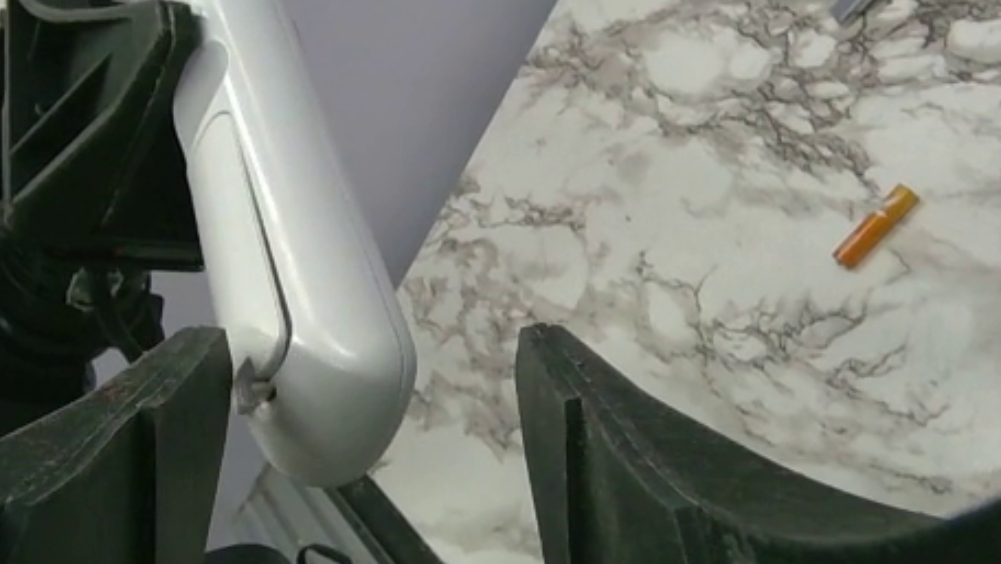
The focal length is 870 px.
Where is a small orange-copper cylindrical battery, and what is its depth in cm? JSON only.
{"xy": [876, 224], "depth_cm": 38.3}
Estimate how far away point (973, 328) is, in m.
0.336
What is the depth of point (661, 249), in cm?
49.5
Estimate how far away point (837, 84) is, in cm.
44.7
